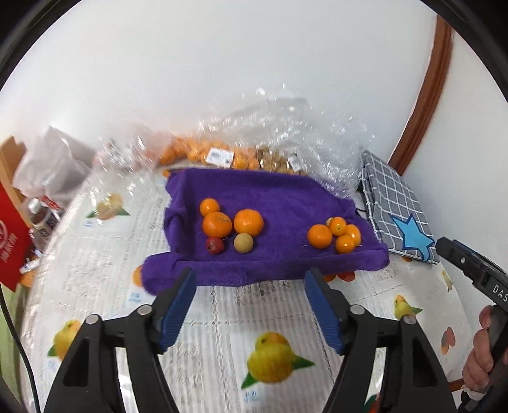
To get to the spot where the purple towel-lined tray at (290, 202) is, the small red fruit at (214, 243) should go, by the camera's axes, 0.122 metres right, 0.063 metres up and 0.119 metres forward.
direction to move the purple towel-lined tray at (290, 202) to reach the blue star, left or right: right
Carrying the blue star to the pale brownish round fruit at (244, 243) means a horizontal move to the left in the frame.
